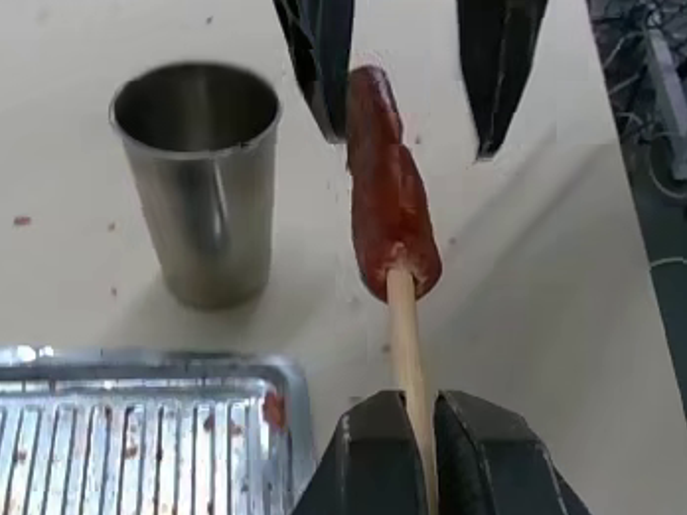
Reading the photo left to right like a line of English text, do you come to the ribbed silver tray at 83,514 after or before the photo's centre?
before
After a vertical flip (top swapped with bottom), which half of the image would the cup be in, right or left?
left
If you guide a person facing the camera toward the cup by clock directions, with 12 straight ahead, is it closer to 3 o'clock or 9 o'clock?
3 o'clock
